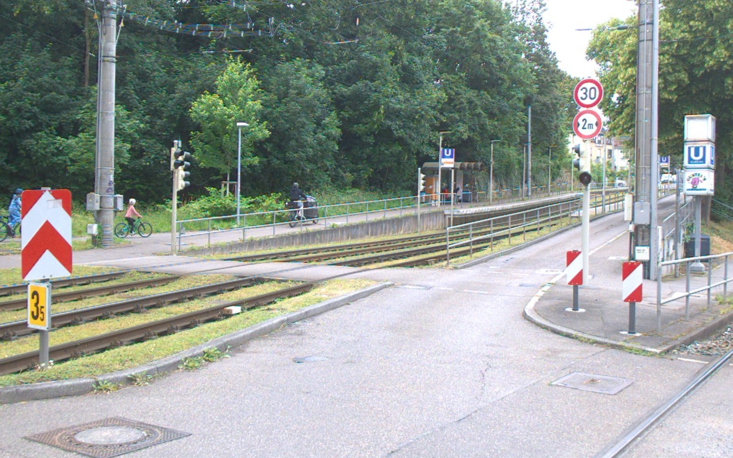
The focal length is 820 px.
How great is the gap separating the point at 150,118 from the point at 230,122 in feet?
21.4

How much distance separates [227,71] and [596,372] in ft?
102

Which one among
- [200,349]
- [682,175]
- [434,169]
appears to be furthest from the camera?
[434,169]

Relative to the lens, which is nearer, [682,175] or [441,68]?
[682,175]

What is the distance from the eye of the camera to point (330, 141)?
1662 inches

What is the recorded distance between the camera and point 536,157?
7424 cm

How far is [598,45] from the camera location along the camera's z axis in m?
36.3

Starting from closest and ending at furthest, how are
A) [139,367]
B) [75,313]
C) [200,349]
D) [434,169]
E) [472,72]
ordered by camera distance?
[139,367] → [200,349] → [75,313] → [434,169] → [472,72]

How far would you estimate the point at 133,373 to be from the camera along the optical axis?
23.6ft

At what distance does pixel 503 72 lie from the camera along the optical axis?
191ft

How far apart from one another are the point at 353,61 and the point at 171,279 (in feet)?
111

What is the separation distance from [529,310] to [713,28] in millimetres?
22434

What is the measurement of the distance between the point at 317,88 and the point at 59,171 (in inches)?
516

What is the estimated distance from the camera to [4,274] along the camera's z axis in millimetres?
17920

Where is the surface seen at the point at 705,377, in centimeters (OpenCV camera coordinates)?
(344, 143, 837)

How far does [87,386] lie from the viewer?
6.80 m

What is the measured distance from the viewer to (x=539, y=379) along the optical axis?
25.9ft

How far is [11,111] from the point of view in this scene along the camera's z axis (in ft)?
120

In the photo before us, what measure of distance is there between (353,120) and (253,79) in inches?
365

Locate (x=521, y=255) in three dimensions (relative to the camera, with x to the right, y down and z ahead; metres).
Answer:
(4.39, 0.72, 23.30)

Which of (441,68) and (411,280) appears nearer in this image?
(411,280)

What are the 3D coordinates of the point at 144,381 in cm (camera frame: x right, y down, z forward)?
(-195, 128, 719)

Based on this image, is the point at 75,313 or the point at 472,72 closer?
the point at 75,313
